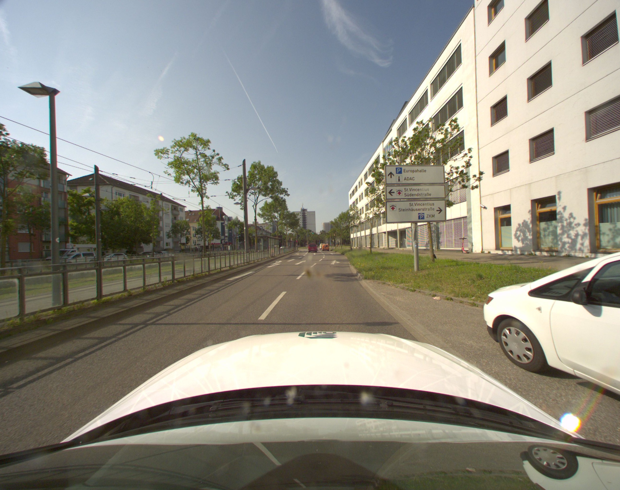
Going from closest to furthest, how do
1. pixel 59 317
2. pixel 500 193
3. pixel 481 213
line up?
pixel 59 317, pixel 500 193, pixel 481 213

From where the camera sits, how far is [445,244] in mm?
22691

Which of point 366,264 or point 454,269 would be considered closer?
point 454,269

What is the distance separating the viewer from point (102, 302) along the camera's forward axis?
5.39 m

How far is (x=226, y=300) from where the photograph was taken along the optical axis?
6532 millimetres

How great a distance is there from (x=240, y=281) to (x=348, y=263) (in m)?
10.7

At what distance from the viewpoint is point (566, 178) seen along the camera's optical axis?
11.5m

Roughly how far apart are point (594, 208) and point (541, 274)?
13.3 metres

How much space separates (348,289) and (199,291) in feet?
16.9

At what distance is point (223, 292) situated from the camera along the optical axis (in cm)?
777

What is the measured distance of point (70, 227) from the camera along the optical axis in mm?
40940

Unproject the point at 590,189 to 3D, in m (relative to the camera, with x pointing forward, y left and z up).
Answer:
(10.67, -12.71, 2.45)

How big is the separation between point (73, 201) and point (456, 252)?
2235 inches

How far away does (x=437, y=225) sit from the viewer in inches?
930

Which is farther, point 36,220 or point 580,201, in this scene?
point 36,220

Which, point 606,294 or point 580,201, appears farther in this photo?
point 580,201

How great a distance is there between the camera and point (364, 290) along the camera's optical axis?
796 centimetres

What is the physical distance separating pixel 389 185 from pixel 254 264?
37.6 feet

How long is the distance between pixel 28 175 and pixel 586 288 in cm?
2284

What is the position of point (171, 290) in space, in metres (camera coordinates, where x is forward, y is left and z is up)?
(7.39, 4.55, -1.47)

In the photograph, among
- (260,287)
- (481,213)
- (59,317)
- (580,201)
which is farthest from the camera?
(481,213)

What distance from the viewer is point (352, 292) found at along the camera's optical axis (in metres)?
7.68

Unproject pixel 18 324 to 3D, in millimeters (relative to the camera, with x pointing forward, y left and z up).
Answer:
(3842, 4896, -1325)
